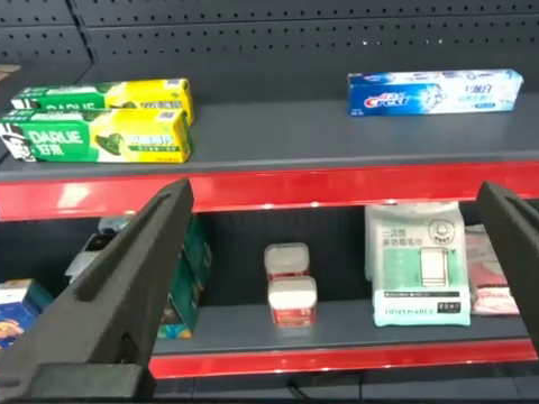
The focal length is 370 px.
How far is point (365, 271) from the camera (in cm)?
72.9
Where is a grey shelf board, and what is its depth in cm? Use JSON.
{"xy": [289, 135], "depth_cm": 41.7}
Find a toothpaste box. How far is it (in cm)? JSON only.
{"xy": [416, 93], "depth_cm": 42.7}
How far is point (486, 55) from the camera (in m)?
0.577
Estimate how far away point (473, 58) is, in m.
0.566
